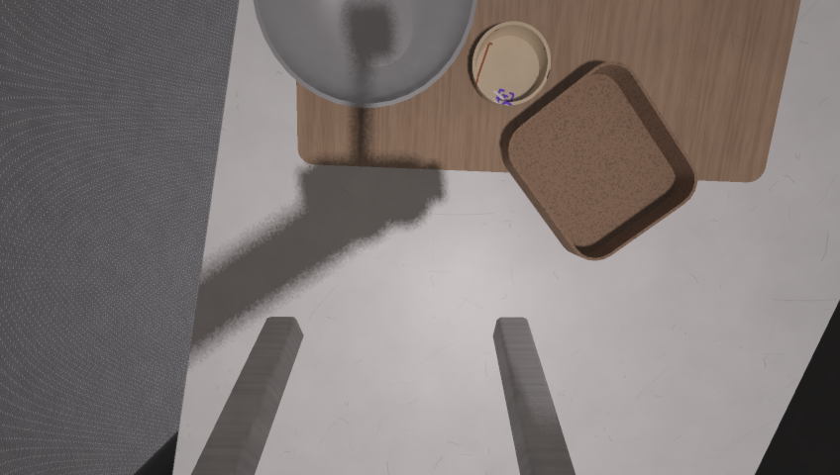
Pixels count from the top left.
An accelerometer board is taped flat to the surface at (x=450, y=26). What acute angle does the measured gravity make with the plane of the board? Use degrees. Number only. 36
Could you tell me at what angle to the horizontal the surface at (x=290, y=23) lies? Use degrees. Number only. 55
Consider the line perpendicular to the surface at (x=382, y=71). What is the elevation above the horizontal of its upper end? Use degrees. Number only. 81
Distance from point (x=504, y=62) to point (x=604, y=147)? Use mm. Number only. 114
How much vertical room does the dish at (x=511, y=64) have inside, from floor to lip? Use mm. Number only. 12
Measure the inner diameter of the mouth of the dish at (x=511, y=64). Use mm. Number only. 58
